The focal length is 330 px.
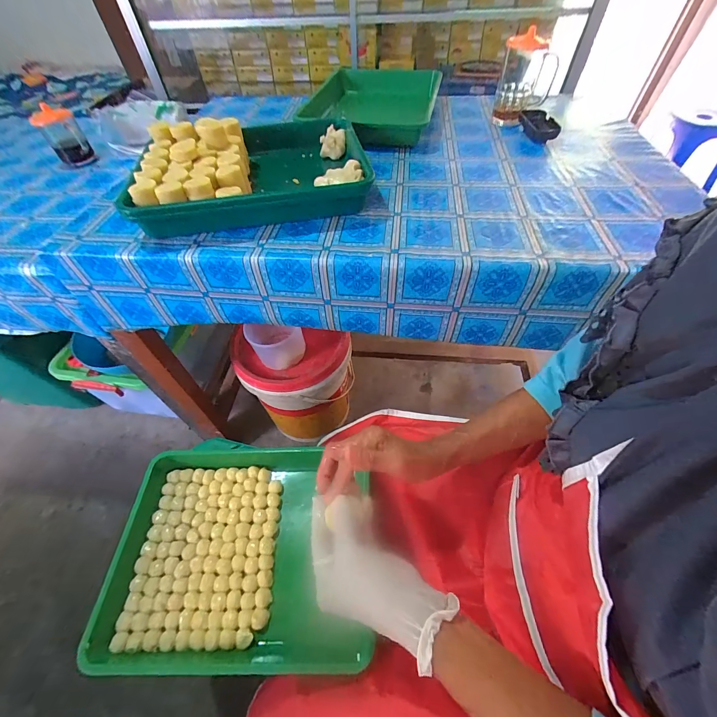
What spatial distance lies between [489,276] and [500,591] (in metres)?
0.362

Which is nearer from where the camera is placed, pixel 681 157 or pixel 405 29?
pixel 405 29

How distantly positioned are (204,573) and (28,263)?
1.799 ft

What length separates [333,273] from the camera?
0.445 metres

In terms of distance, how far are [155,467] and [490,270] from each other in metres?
0.596

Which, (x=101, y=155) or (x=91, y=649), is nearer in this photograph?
(x=91, y=649)

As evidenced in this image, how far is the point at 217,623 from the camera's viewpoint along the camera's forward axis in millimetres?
429

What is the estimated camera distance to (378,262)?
1.424ft

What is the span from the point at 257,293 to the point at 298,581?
1.384 ft

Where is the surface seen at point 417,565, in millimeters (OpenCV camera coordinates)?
(72, 250, 394)

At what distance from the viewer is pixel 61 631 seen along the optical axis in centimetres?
86.8

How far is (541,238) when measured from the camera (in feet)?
1.491

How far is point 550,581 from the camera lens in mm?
299

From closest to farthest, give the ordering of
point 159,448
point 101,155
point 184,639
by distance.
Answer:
point 184,639
point 101,155
point 159,448

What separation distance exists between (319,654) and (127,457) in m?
0.925

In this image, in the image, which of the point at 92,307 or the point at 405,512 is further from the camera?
the point at 92,307

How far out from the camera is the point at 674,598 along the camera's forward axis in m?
0.160

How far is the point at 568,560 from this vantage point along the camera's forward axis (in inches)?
11.52

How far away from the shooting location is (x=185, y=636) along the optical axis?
421 millimetres

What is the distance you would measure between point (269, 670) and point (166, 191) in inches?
24.48

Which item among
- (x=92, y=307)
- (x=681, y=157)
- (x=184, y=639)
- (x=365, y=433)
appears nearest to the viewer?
(x=365, y=433)

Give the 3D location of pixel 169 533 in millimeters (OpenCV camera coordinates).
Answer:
(-286, 266, 495)

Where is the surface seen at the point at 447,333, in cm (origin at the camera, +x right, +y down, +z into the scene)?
(14.2, -3.9, 51.7)
